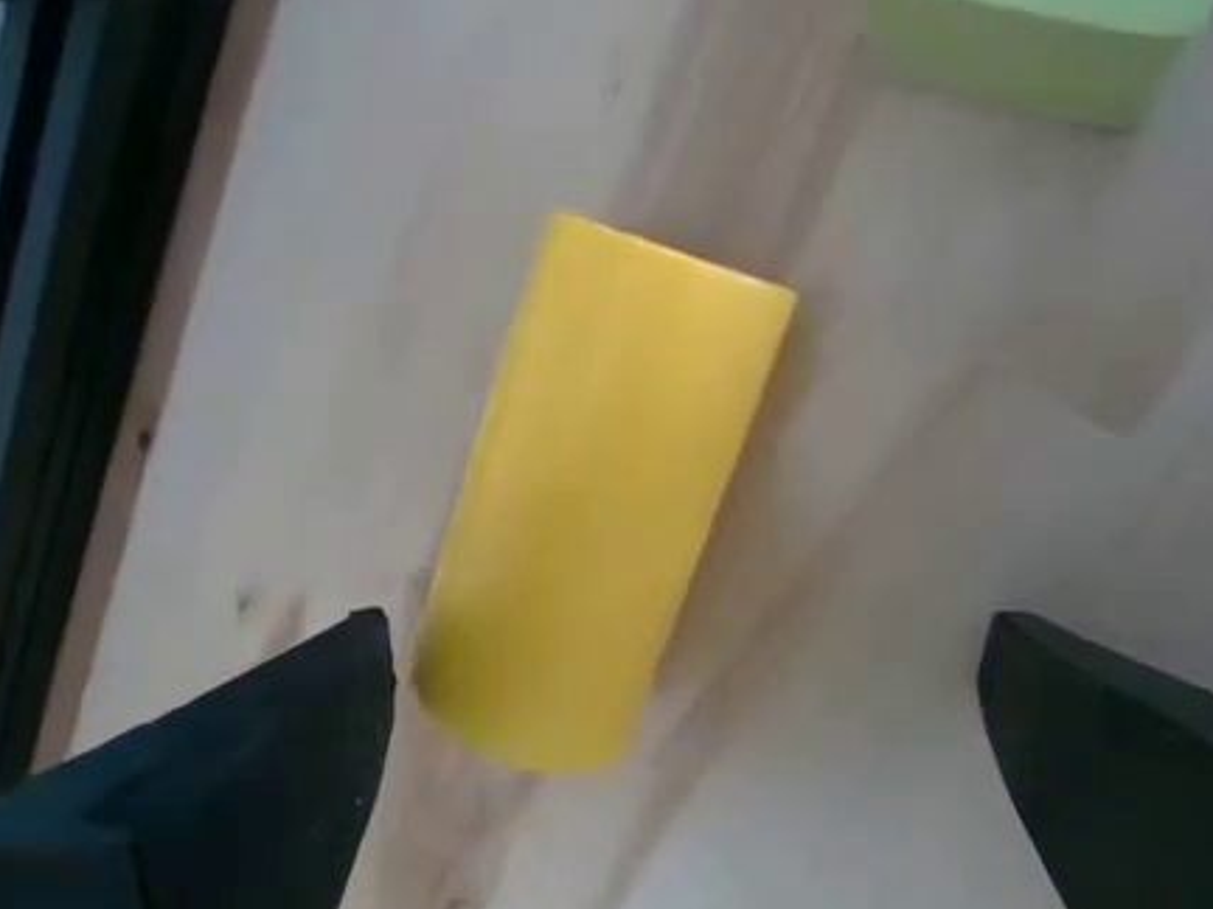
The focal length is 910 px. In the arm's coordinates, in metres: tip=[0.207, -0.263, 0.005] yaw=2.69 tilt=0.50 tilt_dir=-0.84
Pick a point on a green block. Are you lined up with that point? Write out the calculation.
Green block: at (1045, 43)
Spot straight below the gripper: (731, 625)
Error right in the picture: about 0.034 m
Error up in the picture: about 0.063 m
Picture right, in the arm's axes = (cos(yaw), sin(yaw)) = (cos(2.69), sin(2.69)) = (-0.900, 0.436)
Picture up, in the arm's axes = (-sin(yaw), cos(yaw)) = (-0.436, -0.900)
Move = error right * picture right + error up * picture up = 0.034 * (-0.900, 0.436) + 0.063 * (-0.436, -0.900) = (-0.058, -0.042) m
Target = tip + move = (0.207, -0.263) + (-0.058, -0.042) = (0.149, -0.305) m
Length of the move = sqrt((-0.058)^2 + (-0.042)^2) = 0.072 m
Lined up (within 0.02 m)? 0.072 >= 0.02, so no
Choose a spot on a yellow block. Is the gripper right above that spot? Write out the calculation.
Yellow block: at (605, 489)
Spot straight below the gripper: (731, 625)
Error right in the picture: about -0.005 m
Error up in the picture: about 0.022 m
Picture right, in the arm's axes = (cos(yaw), sin(yaw)) = (cos(2.69), sin(2.69)) = (-0.900, 0.436)
Picture up, in the arm's axes = (-sin(yaw), cos(yaw)) = (-0.436, -0.900)
Move = error right * picture right + error up * picture up = -0.005 * (-0.900, 0.436) + 0.022 * (-0.436, -0.900) = (-0.005, -0.022) m
Target = tip + move = (0.207, -0.263) + (-0.005, -0.022) = (0.202, -0.285) m
Length of the move = sqrt((-0.005)^2 + (-0.022)^2) = 0.023 m
Lined up (within 0.02 m)? 0.023 >= 0.02, so no
